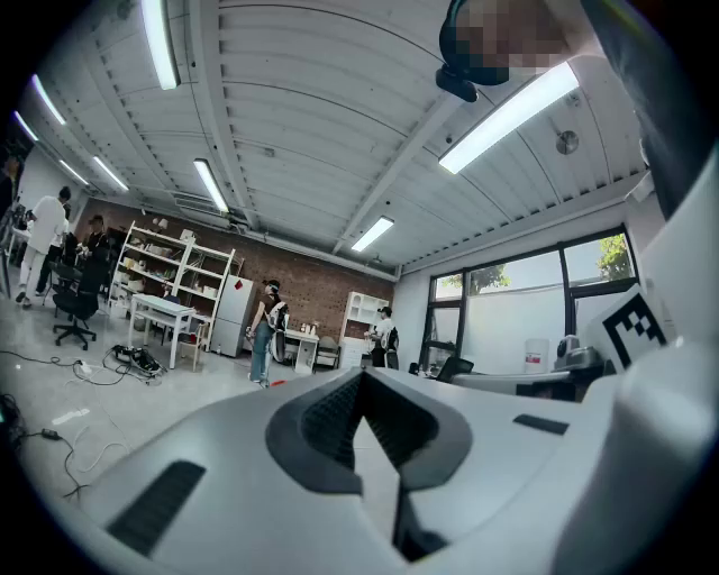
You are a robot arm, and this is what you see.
Relative to the camera, pixel 503,281 sits at a depth of 222 cm.
Relative to the camera, pixel 334,182 sits at a depth of 198 cm.
Relative to the camera, pixel 488,328 sits at a depth of 229 cm.
Relative to the camera, pixel 490,188 sits at a depth of 146 cm.
Relative to the camera, pixel 509,235 sits at a depth of 187 cm.
